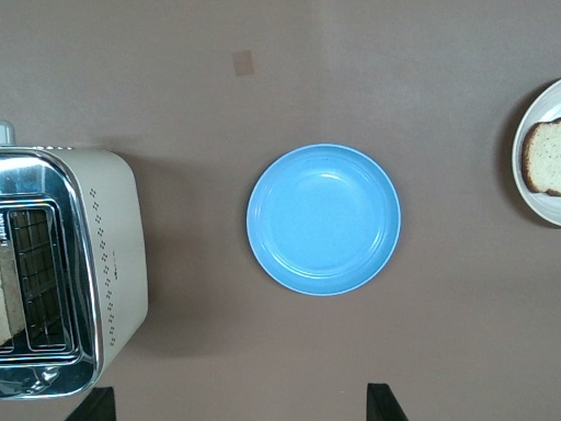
Tell me the distance between the camera and the surface at (50, 348). Round it.
41cm from the camera.

In this picture, how far from the camera is the surface at (139, 92)? Round it.
It's roughly 55cm from the lens.

If I'm looking through this camera, how far away is the surface at (347, 159)? Round it.
55cm from the camera.

I want to know how far the surface at (368, 58) is from the camera. Round it.
55cm from the camera.

how about the surface at (492, 359), is it farther than 40cm from the camera
Yes

